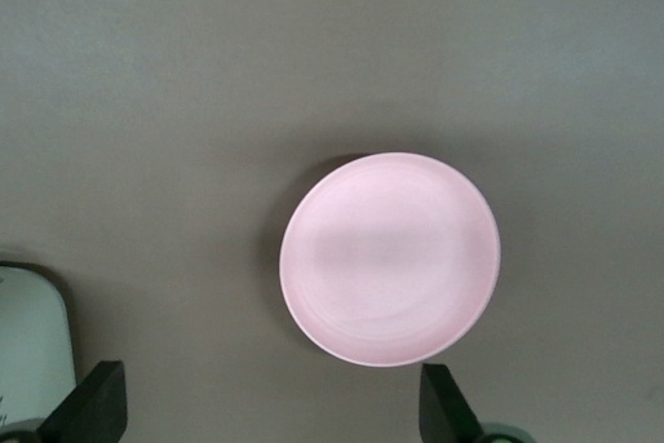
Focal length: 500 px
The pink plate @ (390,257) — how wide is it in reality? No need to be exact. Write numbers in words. twenty centimetres
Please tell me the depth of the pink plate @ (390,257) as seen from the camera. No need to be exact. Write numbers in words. forty-six centimetres
